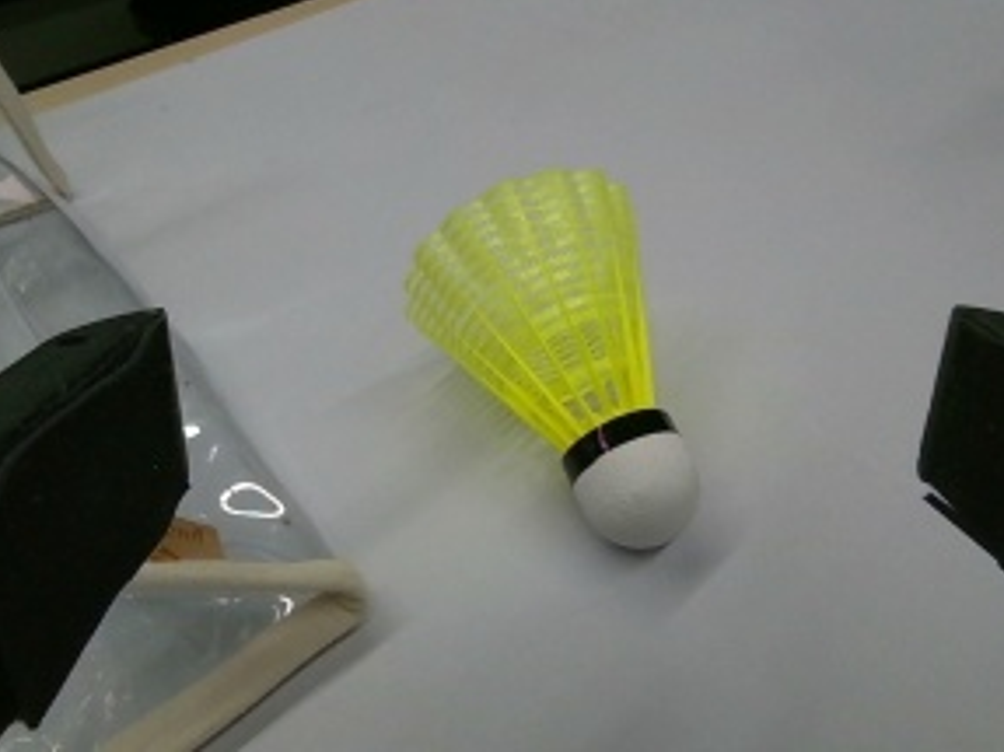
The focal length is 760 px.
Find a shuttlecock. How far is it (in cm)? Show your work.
Position in the image: (522, 281)
Opposite edges: (501, 182), (578, 505)
Apparent span = sqrt((578 - 501)^2 + (505 - 182)^2) = 332 px
Physical span ≈ 7.5 cm
Depth = focal length * physical span / apparent span = 760 * 7.5 / 332 = 17.2 cm
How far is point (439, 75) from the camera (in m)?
0.370
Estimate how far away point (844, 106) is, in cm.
31.7
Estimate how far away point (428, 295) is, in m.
0.184
